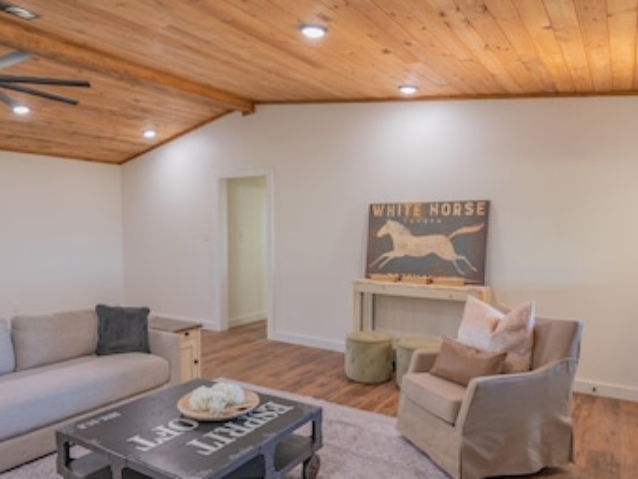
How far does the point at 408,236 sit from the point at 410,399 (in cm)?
215

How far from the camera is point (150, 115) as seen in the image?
5.65m

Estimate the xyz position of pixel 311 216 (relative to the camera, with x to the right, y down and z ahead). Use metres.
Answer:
(-0.09, -0.24, 5.67)

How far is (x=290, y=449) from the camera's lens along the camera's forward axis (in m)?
2.66

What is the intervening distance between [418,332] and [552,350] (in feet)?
7.03

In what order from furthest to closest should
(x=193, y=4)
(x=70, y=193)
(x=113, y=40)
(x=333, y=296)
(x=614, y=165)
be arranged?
(x=70, y=193)
(x=333, y=296)
(x=614, y=165)
(x=113, y=40)
(x=193, y=4)

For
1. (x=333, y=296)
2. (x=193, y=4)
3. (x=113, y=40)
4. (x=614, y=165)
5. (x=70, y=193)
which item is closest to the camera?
(x=193, y=4)

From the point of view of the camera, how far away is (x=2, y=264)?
19.8ft

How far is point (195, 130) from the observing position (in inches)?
256

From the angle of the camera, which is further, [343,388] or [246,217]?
[246,217]

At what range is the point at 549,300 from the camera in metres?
4.45

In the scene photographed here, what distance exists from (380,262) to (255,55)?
7.66 feet

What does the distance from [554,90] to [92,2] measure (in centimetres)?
348

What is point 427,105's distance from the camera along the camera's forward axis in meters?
4.99

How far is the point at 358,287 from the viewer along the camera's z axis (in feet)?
16.5

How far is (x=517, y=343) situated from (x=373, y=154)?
109 inches

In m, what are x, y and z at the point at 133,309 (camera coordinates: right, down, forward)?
(-1.43, 0.55, 3.86)

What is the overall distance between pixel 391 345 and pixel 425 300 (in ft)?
2.37

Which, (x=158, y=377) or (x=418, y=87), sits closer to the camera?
(x=158, y=377)

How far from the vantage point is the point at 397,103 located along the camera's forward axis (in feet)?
16.9

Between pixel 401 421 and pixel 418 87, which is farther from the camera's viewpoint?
pixel 418 87

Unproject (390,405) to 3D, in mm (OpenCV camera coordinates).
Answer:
(546, 1292, 3923)

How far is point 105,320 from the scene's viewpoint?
3751mm
